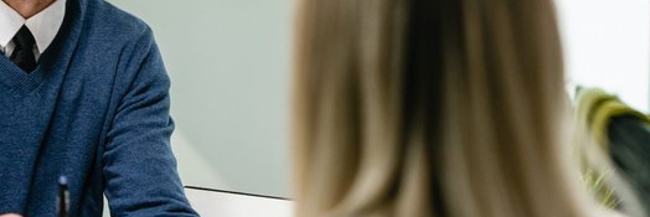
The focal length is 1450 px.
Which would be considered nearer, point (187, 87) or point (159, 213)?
point (159, 213)

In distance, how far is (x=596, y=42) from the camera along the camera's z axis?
4.42 metres

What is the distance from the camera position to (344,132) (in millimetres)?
879

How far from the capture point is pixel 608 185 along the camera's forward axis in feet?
5.61

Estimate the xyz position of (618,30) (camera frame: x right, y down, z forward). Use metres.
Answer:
(0.88, -0.23, 4.39)

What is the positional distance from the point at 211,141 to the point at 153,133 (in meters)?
2.30

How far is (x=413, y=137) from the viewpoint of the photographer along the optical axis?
868 mm

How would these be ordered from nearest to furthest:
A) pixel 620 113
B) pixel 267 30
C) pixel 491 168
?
1. pixel 491 168
2. pixel 620 113
3. pixel 267 30

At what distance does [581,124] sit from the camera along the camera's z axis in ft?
5.44

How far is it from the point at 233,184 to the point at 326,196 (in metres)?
3.52

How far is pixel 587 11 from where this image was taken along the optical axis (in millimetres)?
4414

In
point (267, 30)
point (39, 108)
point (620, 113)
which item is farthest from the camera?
point (267, 30)

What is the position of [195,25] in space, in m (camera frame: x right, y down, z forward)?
(-0.39, -0.25, 4.35)

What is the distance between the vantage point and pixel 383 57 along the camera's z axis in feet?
2.83

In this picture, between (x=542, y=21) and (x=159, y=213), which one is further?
(x=159, y=213)

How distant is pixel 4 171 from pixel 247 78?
231 cm

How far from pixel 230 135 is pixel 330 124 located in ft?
11.5

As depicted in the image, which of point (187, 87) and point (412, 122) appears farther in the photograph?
point (187, 87)

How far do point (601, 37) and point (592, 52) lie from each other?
5cm

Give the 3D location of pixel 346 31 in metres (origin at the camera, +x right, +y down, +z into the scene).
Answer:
(0.01, -0.05, 0.87)

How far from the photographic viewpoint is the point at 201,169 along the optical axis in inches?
174

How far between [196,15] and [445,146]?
3.52 m

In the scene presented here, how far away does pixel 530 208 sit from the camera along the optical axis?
86 centimetres
